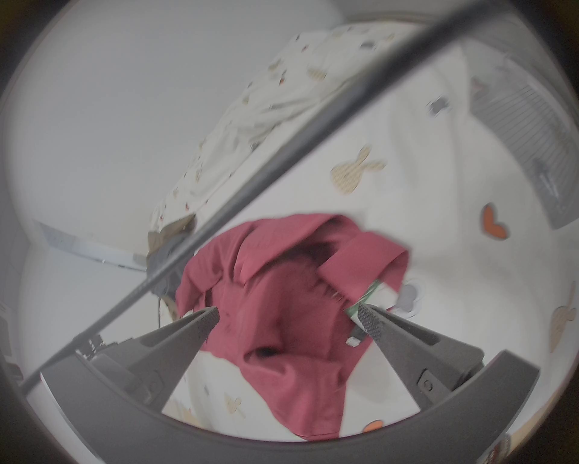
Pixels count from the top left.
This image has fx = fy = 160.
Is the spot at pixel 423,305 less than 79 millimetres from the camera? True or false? False
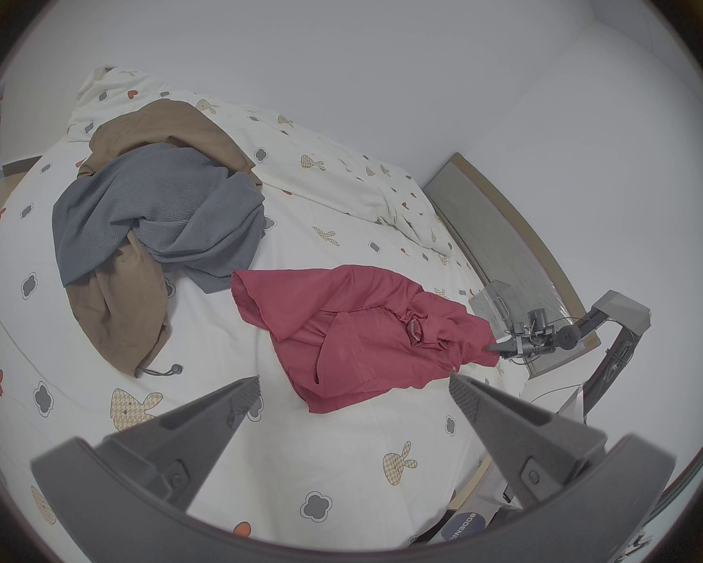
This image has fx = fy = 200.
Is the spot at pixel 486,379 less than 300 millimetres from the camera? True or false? False
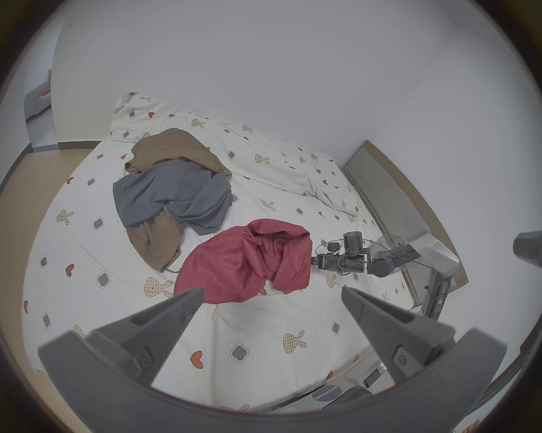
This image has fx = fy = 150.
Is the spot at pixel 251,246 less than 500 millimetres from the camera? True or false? True
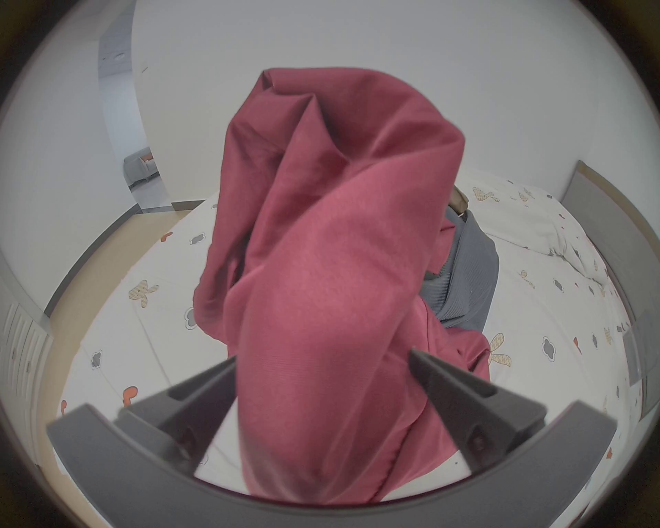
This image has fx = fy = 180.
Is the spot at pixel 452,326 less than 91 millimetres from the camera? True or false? False
